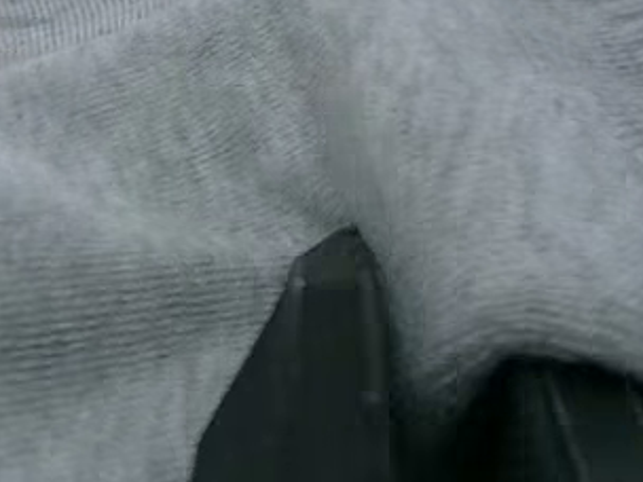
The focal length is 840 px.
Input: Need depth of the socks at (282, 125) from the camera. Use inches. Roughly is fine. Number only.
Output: 4
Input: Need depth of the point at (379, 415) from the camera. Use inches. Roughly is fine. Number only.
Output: 2
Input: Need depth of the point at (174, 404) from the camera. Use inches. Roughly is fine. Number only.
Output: 3
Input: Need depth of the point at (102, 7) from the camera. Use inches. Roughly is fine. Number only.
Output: 5
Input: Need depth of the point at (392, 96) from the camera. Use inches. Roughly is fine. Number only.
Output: 3
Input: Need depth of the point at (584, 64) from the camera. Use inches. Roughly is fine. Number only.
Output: 4
